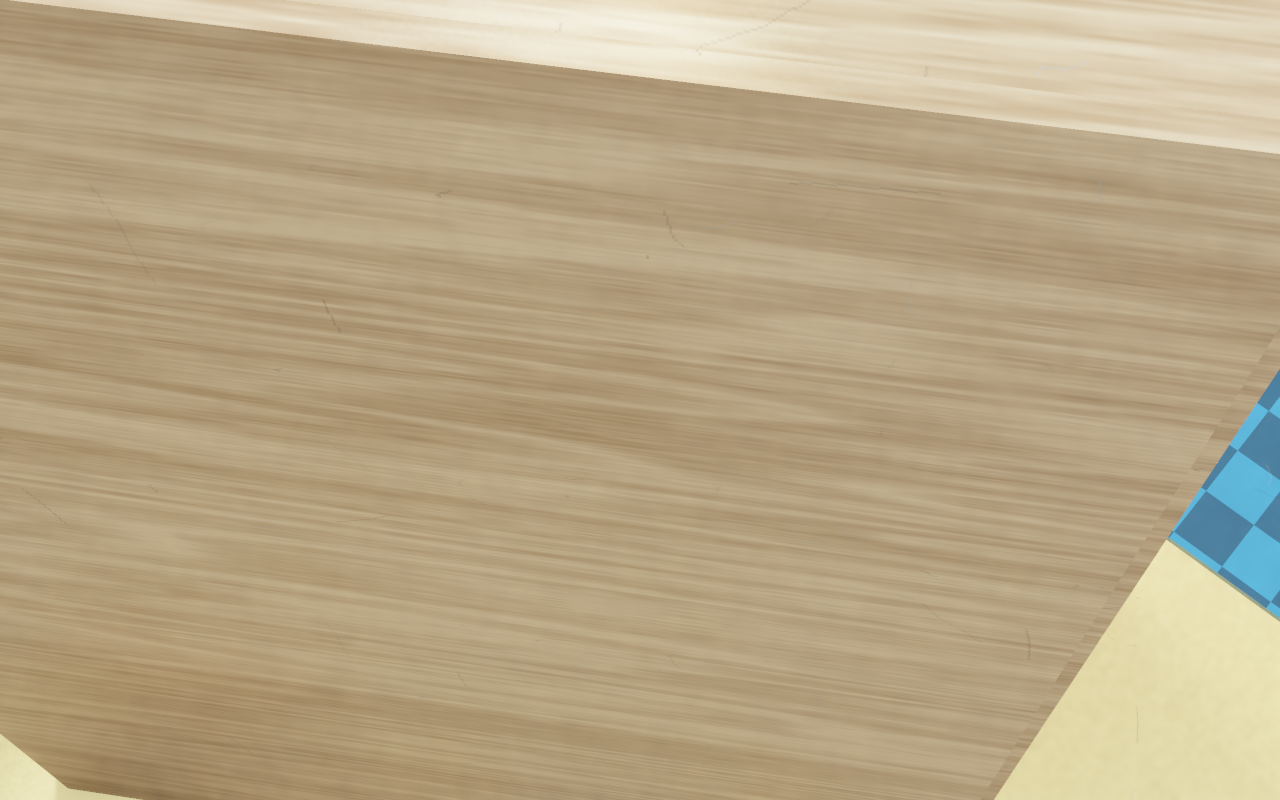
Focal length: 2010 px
distance camera pixel (161, 731)
Use mm. 527 mm
Taking depth into account, what's the distance between pixel (403, 203) and pixel (852, 122) (mm)? 59 mm
Give me the depth of pixel (424, 286). Use mm. 256 mm
Please compare pixel (747, 782) and pixel (852, 122) and say which is nearer to the camera. pixel (852, 122)
